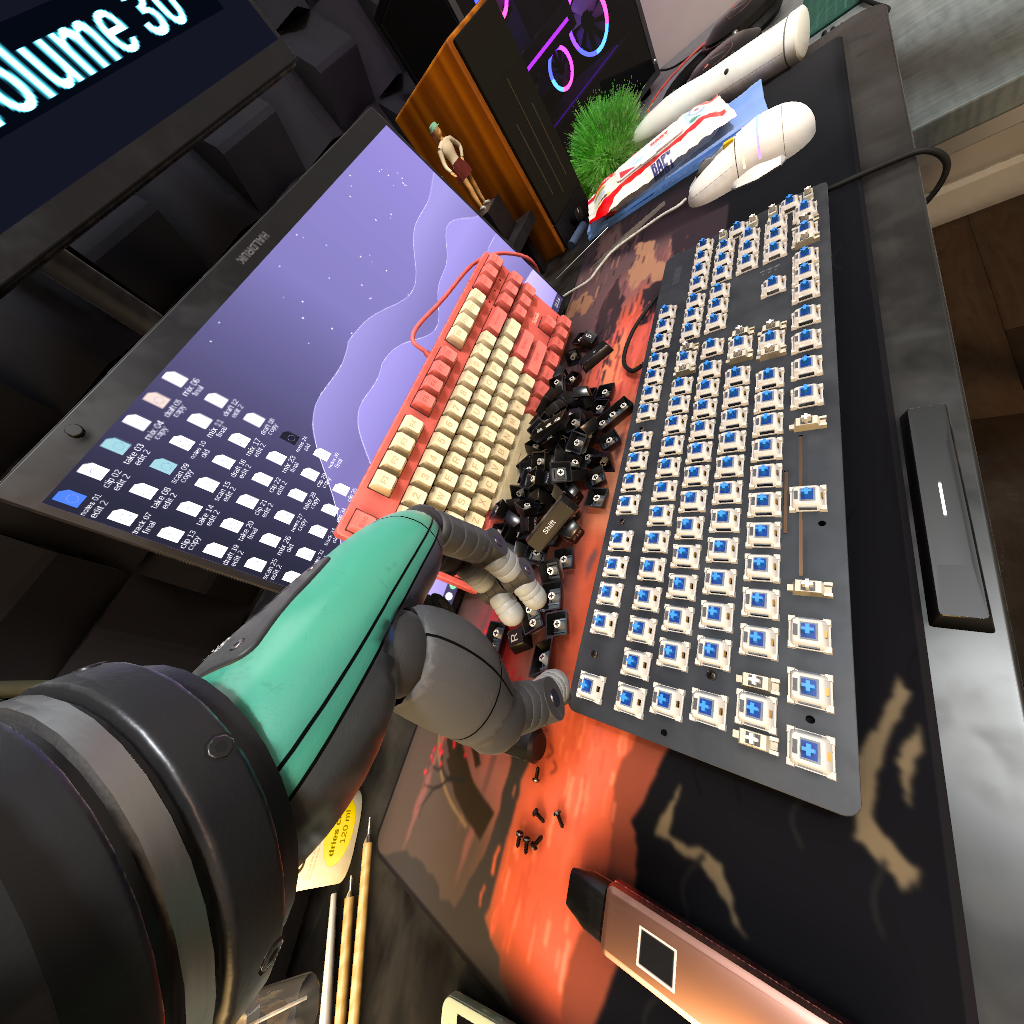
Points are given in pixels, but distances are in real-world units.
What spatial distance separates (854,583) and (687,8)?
1.39m

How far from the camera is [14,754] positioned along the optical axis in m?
0.04

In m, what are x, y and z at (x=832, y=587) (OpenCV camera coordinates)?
(0.149, 0.035, 0.169)

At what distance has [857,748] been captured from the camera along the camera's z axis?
0.14m

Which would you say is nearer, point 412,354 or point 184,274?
point 412,354

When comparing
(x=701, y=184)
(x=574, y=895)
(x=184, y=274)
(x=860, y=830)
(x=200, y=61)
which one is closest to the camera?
(x=860, y=830)

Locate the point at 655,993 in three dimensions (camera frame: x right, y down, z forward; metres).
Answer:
(0.058, 0.193, 0.146)

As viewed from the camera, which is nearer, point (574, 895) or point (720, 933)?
point (720, 933)

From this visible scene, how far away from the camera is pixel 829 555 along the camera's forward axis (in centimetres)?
17.6

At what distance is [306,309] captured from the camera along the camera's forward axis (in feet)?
1.02

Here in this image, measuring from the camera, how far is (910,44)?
1.272 ft

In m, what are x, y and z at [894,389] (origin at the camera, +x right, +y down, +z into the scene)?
(0.224, -0.072, 0.212)

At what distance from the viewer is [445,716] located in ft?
0.32

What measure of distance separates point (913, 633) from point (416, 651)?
0.21 m

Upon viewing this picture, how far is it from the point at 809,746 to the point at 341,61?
47.68 inches

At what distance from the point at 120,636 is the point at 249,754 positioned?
24.84 inches

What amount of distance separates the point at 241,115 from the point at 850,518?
97.3 cm

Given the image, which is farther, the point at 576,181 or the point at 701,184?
the point at 576,181

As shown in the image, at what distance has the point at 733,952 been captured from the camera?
0.14m

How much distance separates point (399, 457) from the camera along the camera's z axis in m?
0.30

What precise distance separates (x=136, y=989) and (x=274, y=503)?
280mm

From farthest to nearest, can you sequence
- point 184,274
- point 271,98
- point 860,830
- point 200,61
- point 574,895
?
point 271,98
point 184,274
point 200,61
point 574,895
point 860,830

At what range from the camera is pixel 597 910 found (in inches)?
6.65
